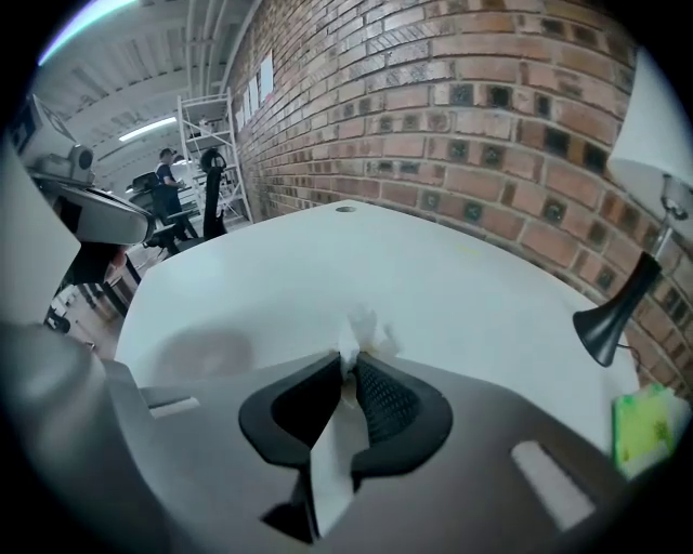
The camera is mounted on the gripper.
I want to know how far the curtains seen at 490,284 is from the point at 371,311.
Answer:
The camera can't see the curtains from here.
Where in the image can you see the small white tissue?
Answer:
362,335
